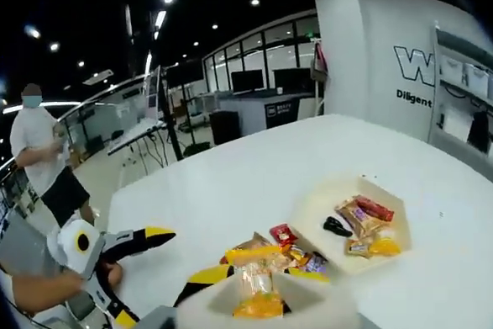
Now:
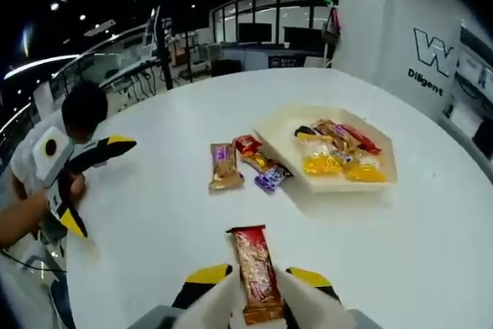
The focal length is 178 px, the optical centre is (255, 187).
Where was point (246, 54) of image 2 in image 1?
[242, 104]
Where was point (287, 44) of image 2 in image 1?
[280, 89]
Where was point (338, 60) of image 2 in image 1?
[329, 97]
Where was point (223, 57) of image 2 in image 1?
[220, 108]
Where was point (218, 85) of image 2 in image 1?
[228, 152]
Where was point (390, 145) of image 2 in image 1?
[402, 208]
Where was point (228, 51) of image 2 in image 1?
[224, 102]
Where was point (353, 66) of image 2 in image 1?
[344, 100]
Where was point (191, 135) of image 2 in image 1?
[223, 224]
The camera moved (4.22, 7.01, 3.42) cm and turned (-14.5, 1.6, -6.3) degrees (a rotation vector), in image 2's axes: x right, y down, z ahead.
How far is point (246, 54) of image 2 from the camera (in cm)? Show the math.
Same point in image 1: (242, 104)
Lens distortion: too large to triangulate
Depth ≈ 182.8 cm
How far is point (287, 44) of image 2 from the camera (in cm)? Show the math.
Same point in image 1: (280, 89)
Lens distortion: too large to triangulate
Depth ≈ 160.1 cm
